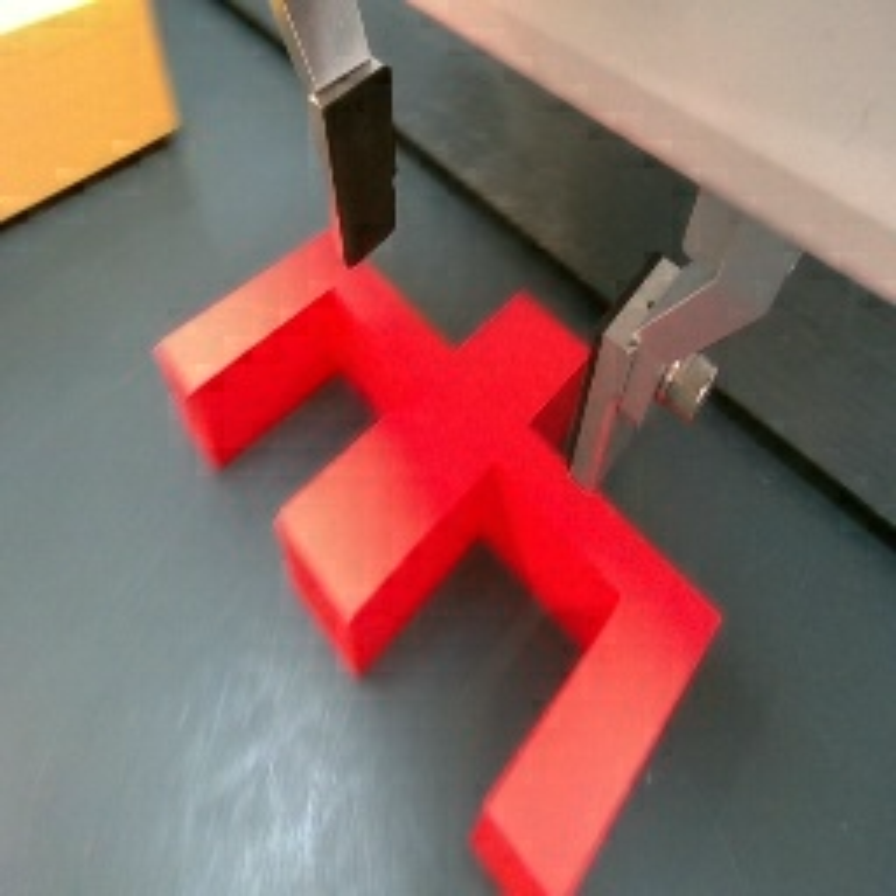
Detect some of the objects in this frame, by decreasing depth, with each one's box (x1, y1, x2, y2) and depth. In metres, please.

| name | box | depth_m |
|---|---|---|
| yellow block | [0, 0, 178, 220] | 0.229 |
| red E-shaped block | [158, 238, 718, 896] | 0.154 |

